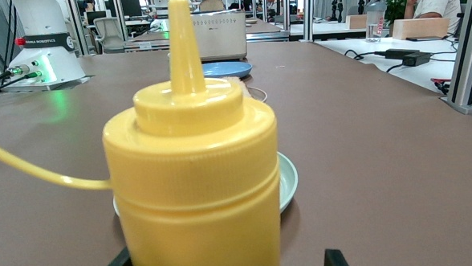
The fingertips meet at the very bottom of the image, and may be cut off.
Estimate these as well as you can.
teleop check: sideways distance from claw to the bottle seen at x=193, y=153 (m)?
left 0.008 meters
how far do I still have to push forward to be even with the mint-green plate seen at x=289, y=181
[1] 0.088 meters
[2] 0.185 meters
2
What lateral offset do the fingertips have to make up to be aligned with the mint-green plate seen at x=289, y=181?
[1] left 0.049 meters
[2] right 0.049 meters
2
